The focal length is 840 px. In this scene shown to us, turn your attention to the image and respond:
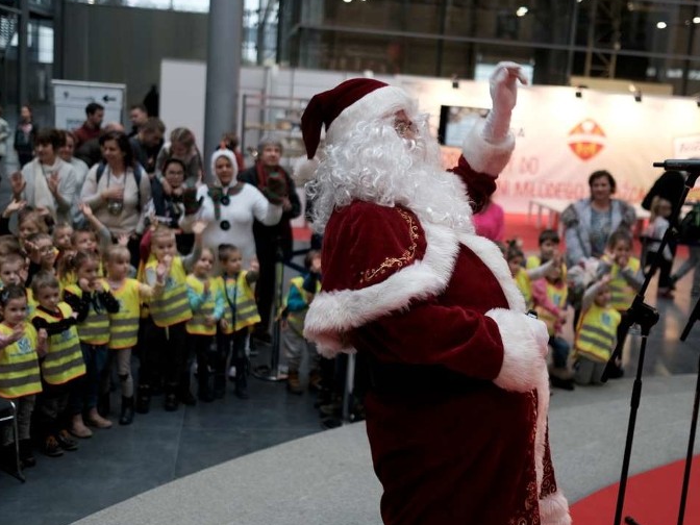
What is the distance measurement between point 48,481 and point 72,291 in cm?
102

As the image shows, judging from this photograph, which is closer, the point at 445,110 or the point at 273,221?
the point at 273,221

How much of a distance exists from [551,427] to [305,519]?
5.28 ft

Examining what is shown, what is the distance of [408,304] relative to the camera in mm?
1948

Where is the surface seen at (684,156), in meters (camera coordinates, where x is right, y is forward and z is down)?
(5.46, 13.44, -1.72)

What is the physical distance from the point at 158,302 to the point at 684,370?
4045 millimetres

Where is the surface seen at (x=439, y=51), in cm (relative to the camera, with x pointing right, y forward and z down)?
(170, 1583, -402)

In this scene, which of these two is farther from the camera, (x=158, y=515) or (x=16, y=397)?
(x=16, y=397)

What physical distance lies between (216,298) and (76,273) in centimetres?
87

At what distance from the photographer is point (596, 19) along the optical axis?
1590 centimetres

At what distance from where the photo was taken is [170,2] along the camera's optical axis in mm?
18668

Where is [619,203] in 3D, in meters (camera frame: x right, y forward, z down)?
(1.96, 6.02, -0.43)

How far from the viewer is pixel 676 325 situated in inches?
306

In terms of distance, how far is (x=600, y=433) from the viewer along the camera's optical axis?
169 inches

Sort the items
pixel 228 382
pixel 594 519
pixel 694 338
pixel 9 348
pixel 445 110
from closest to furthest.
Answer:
pixel 594 519 < pixel 9 348 < pixel 228 382 < pixel 694 338 < pixel 445 110

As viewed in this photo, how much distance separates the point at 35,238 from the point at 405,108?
3281mm

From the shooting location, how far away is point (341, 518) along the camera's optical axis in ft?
11.1

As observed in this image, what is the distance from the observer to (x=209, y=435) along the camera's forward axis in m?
4.81

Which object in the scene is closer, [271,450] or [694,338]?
[271,450]

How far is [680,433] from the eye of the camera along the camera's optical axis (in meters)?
4.30

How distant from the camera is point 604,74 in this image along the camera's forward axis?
53.0 ft

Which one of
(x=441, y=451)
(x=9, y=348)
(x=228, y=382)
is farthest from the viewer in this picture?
(x=228, y=382)

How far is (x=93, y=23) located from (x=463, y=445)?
69.1ft
